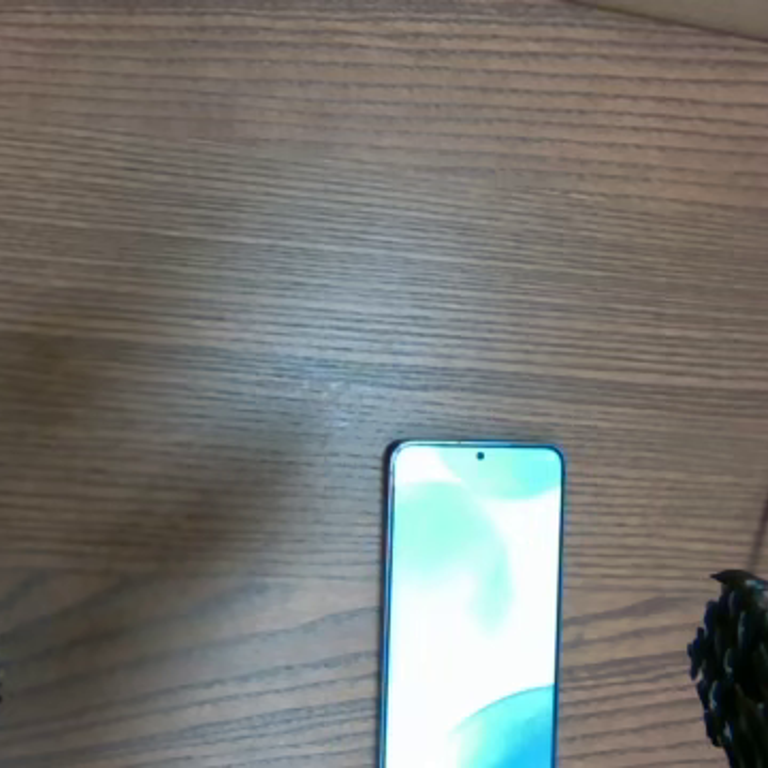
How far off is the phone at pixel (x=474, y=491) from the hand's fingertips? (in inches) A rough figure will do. 8 inches
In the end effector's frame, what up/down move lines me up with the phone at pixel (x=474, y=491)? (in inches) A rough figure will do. down 4 inches
